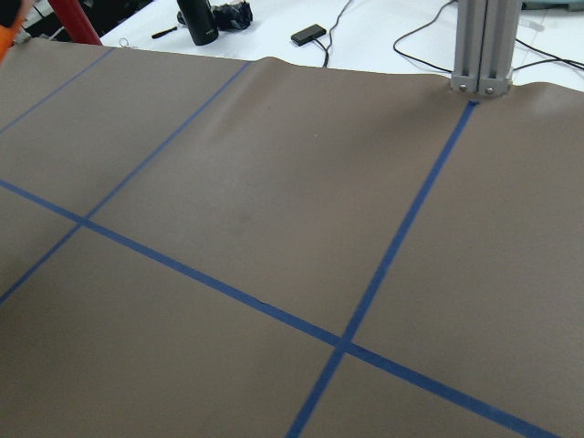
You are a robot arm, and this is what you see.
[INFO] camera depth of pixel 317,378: 35.9 centimetres
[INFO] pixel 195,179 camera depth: 57.2 centimetres
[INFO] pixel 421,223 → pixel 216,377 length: 25.0 centimetres
